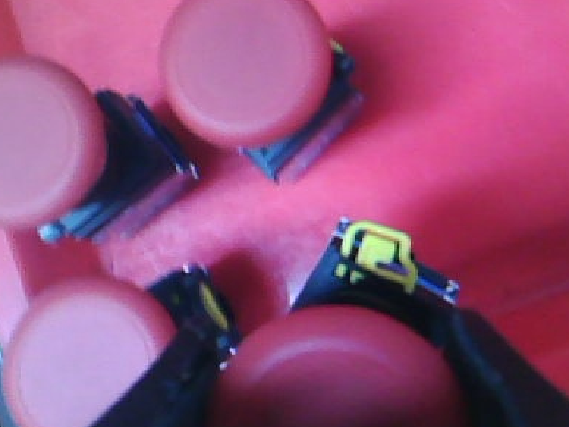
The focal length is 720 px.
**Question:** Now determine: point (552, 294) or point (464, 341), which is farther from the camera?
**Answer:** Point (552, 294)

**Question:** How far from point (228, 405) is point (552, 294)?
**Answer:** 14.7 cm

**Question:** How far away does point (272, 251) sit from the point where this was shot?
**Answer:** 23.0 cm

**Question:** Along the camera's optical axis, how much farther is point (166, 13) than point (326, 333)?
**Answer:** 14.2 cm

**Question:** Which one is deeper in the image, point (228, 405) or point (317, 201)?
**Answer:** Point (317, 201)

